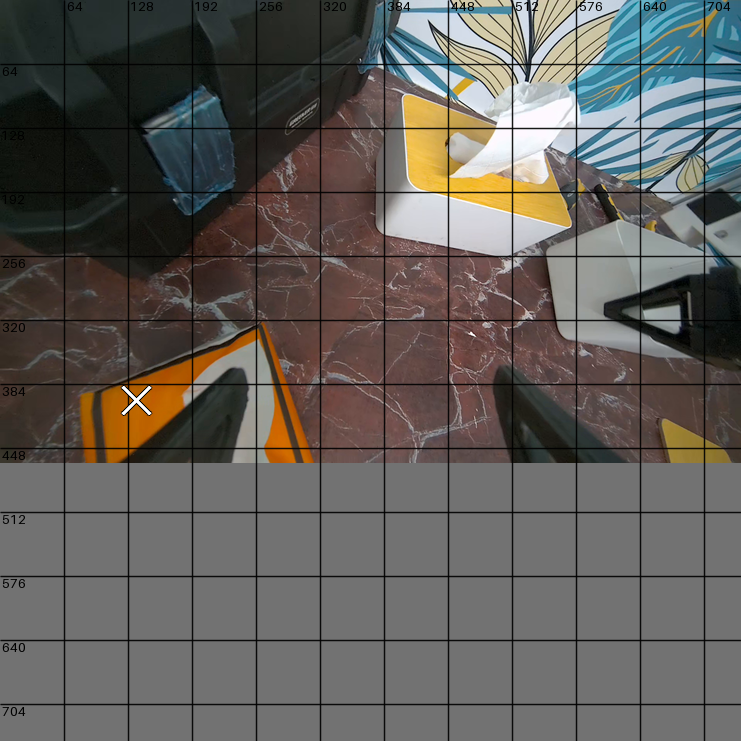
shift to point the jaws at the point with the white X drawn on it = Left 11.8 centimeters and down 4.2 centimeters.
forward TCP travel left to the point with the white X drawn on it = 1.8 centimeters.
